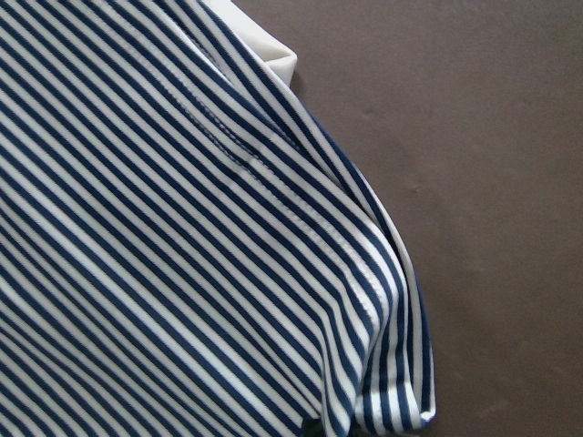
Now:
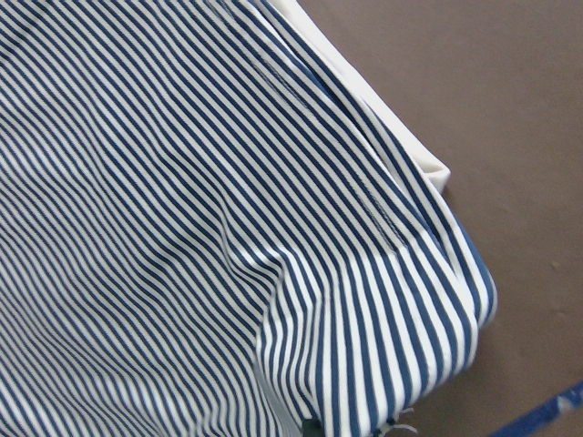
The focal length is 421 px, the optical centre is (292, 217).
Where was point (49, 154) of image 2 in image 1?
out of view
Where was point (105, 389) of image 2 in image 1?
out of view
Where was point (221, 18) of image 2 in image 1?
out of view
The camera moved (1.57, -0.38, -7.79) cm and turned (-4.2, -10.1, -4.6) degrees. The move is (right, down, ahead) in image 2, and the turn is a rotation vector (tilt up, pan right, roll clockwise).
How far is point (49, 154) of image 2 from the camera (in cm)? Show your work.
Same point in image 1: out of view, so can't triangulate
Depth: about 30.0 cm
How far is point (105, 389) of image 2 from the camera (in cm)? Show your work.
Same point in image 1: out of view, so can't triangulate
Depth: about 30.2 cm
